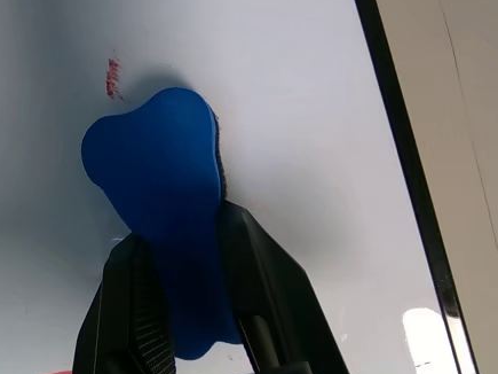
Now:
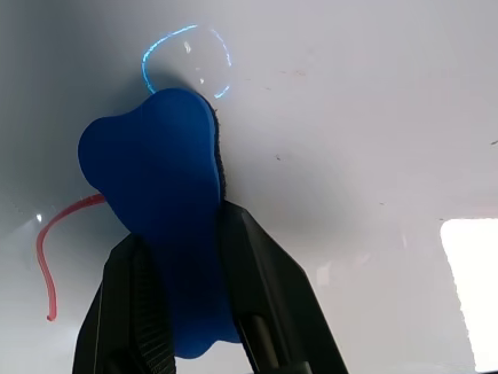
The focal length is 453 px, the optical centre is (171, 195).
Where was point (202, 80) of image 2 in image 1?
moved
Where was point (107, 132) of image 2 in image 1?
moved
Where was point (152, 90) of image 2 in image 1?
moved
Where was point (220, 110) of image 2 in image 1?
moved
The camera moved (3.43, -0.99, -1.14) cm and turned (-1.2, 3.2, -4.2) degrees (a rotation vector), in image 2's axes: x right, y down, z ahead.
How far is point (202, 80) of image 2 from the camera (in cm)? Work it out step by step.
Same point in image 1: it moved, so can't triangulate
Depth by eye: about 14.4 cm
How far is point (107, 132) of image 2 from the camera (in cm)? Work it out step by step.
Same point in image 1: it moved, so can't triangulate
Depth by eye: about 13.3 cm
